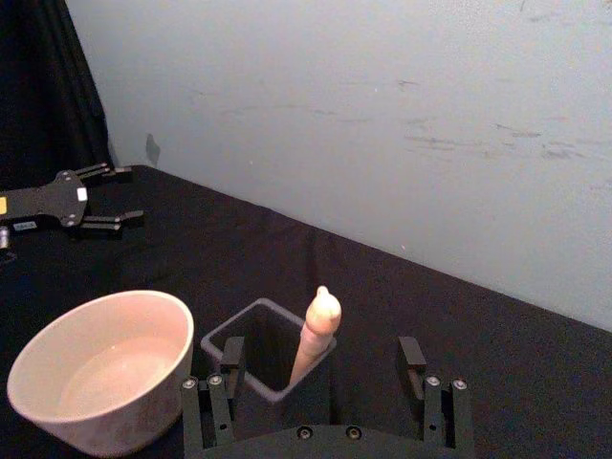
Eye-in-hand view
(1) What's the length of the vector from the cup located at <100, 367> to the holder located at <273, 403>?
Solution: ~230 mm
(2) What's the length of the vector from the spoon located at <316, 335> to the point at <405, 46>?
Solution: ~334 mm
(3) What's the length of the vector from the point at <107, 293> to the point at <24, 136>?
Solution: ~648 mm
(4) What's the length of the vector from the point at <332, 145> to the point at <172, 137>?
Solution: ~414 mm
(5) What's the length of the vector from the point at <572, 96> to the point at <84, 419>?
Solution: ~444 mm
